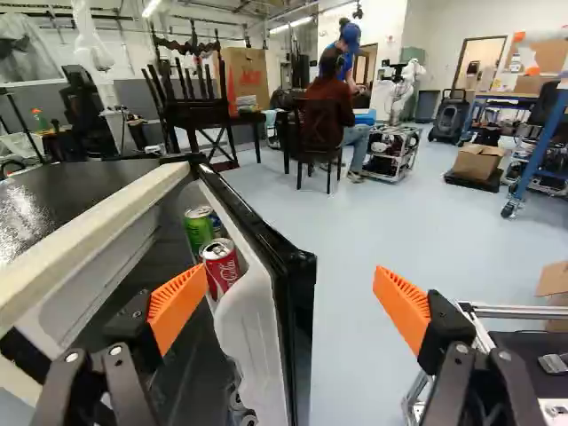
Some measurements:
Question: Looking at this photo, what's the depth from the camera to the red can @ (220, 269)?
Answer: 31.3 cm, roughly.

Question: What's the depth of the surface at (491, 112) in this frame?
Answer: Maybe 362.9 cm.

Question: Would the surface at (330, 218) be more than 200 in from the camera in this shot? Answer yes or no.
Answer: No

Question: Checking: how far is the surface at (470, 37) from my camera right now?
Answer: Looks like 527.7 cm.

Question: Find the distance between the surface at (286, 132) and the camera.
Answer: I'd estimate 268.4 cm.

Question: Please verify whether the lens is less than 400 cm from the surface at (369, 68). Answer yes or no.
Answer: No

